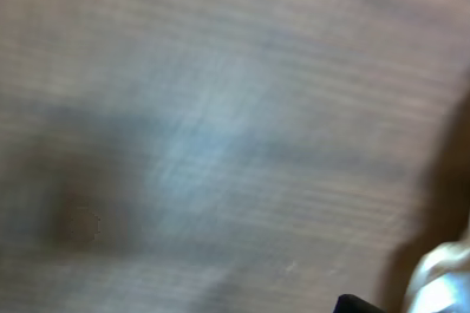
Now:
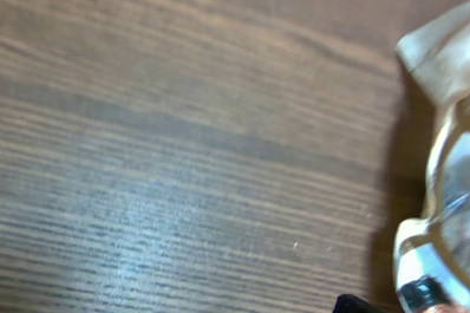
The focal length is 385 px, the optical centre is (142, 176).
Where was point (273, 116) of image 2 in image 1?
[283, 104]
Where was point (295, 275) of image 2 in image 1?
[286, 302]
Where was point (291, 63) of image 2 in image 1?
[320, 23]
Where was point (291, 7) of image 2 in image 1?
out of view
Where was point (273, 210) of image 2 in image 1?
[268, 228]
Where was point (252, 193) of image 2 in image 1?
[243, 208]
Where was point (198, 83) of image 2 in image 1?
[186, 67]
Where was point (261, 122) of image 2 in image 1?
[266, 114]
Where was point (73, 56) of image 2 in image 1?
[27, 45]
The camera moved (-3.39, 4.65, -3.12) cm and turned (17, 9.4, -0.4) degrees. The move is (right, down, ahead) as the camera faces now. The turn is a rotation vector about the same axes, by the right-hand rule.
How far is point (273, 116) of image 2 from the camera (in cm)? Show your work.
Same point in image 1: (283, 104)
Lens distortion: small
Without the rotation = (283, 104) rotated by (-17, -9.4, 0.4) degrees = (214, 221)
Disparity in y = 221 - 116 = 105 px
Pixels from centre = 221 - 176 = 45 px
Depth = (focal length · move down - pixels from centre · move ahead) / disparity = (385 · 4.65 - 45 · (-3.12)) / 105 = (1790.25 - (-140.4)) / 105 = 1930.65 / 105 = 18.4 cm
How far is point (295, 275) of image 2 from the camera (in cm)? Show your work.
Same point in image 1: (286, 302)
Lens distortion: small
Without the rotation = (286, 302) rotated by (-17, -9.4, 0.4) degrees = (232, 437)
Disparity in y = 437 - 275 = 162 px
Pixels from centre = 437 - 176 = 261 px
Depth = (focal length · move down - pixels from centre · move ahead) / disparity = (385 · 4.65 - 261 · (-3.12)) / 162 = (1790.25 - (-814.32)) / 162 = 2604.57 / 162 = 16.1 cm
